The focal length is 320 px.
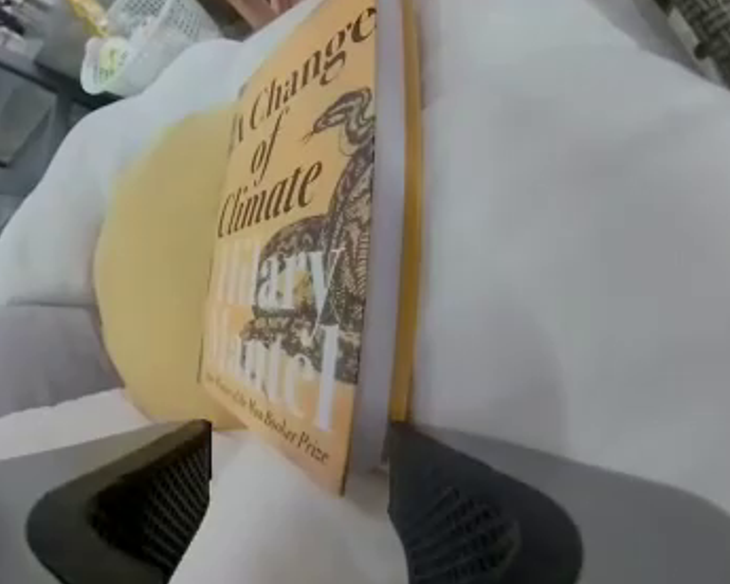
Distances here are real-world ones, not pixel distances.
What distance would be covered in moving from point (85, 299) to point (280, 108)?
0.396 meters

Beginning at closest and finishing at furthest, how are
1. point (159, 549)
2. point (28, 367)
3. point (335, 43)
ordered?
point (159, 549) → point (335, 43) → point (28, 367)

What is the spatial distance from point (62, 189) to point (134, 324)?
26.4 cm

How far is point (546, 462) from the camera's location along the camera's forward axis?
68mm

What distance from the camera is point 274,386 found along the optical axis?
0.153 metres

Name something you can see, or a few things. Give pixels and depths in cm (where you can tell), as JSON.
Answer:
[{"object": "wire waste basket", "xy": [136, 1]}, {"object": "white cushion", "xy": [625, 206]}, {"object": "book", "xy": [295, 250], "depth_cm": 15.2}, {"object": "yellow cushion", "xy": [147, 250]}]

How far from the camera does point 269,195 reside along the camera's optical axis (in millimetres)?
143

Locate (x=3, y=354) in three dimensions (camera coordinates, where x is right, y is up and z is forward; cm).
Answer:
(-44.9, -8.9, 24.9)

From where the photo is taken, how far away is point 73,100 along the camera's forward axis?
57.9 cm

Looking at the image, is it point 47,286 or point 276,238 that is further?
point 47,286

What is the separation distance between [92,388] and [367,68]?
1.418ft

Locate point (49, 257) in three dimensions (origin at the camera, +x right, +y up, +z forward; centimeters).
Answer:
(-42.9, 4.5, 31.2)

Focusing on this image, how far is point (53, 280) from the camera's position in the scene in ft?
1.028

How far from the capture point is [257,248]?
0.145 meters

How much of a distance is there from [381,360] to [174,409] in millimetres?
248

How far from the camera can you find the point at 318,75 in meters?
0.131

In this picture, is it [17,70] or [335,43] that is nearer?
[335,43]

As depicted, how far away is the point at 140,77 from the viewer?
0.387 meters
